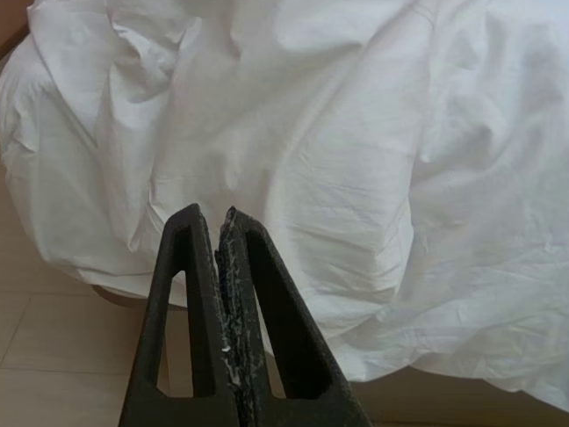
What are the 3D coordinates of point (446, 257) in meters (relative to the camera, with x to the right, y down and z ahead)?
(0.137, 0.040, 0.526)

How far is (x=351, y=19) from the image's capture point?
0.427 meters

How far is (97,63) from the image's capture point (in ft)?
1.795

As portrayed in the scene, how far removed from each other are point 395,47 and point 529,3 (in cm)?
16.7

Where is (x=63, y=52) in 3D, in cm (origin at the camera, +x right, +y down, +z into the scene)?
(-22.3, -16.4, 55.2)

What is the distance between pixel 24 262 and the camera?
1.099 m

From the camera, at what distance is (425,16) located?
48.2 cm

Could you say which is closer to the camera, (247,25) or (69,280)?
(247,25)

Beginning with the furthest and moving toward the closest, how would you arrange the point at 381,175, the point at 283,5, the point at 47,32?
the point at 47,32 > the point at 381,175 > the point at 283,5

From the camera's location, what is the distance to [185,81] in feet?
1.535

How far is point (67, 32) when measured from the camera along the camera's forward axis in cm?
56.7

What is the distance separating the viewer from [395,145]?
464 millimetres

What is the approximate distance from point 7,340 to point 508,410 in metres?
0.803

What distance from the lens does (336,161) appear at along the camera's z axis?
0.457 meters

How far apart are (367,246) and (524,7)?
257 mm

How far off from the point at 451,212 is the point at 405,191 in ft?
0.248

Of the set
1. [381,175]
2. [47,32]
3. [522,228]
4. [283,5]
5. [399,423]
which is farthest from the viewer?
[399,423]

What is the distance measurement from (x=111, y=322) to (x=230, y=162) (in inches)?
24.64

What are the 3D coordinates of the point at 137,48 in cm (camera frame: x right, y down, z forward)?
(-12.8, -14.3, 48.6)

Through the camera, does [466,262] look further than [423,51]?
Yes

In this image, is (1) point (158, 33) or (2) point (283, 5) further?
(1) point (158, 33)

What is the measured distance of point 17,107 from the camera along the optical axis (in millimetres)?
550

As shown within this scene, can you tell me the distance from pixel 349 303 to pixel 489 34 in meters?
0.260
